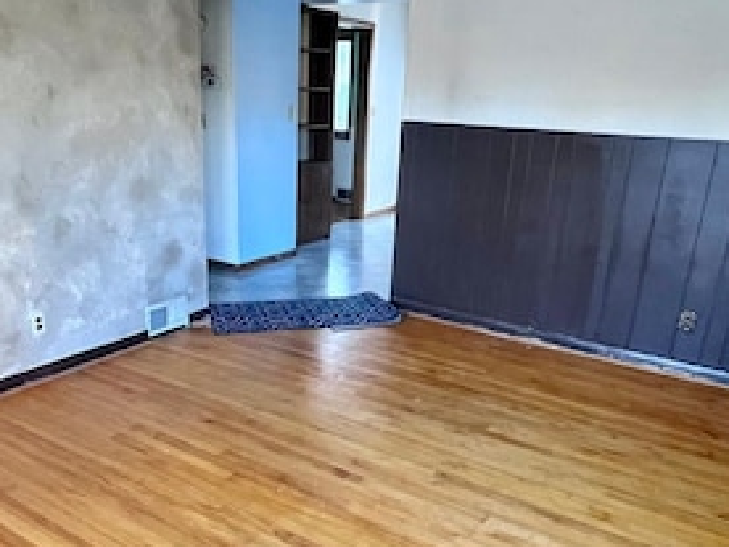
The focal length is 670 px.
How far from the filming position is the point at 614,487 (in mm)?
2783

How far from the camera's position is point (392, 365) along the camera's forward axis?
13.1ft

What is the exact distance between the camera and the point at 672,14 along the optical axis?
12.9 feet

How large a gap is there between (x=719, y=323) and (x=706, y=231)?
536mm

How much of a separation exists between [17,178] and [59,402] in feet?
3.76

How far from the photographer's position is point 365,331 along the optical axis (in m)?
4.56

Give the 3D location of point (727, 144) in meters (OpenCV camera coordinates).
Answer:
(1.97, -0.66, 3.87)

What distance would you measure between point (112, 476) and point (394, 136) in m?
7.03

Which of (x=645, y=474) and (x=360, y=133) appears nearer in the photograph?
(x=645, y=474)

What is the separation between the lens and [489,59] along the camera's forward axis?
177 inches

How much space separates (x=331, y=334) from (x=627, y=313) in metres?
1.87

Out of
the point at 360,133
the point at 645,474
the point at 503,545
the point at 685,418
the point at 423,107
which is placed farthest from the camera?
the point at 360,133

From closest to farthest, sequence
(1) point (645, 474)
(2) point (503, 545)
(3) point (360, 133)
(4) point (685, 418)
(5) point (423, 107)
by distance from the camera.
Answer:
(2) point (503, 545) < (1) point (645, 474) < (4) point (685, 418) < (5) point (423, 107) < (3) point (360, 133)

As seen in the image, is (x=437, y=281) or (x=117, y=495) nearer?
(x=117, y=495)

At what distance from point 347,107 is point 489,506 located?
21.4ft

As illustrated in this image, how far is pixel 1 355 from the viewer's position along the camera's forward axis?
3378 millimetres

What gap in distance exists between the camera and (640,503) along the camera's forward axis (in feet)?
8.77

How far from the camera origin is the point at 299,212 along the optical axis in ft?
22.5

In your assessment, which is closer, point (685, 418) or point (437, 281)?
point (685, 418)

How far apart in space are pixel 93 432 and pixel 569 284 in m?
2.98

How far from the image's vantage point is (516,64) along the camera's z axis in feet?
14.5

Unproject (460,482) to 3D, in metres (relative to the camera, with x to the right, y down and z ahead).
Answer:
(0.40, 0.90, 2.76)

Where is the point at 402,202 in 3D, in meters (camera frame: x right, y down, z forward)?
(0.26, -0.46, 4.91)
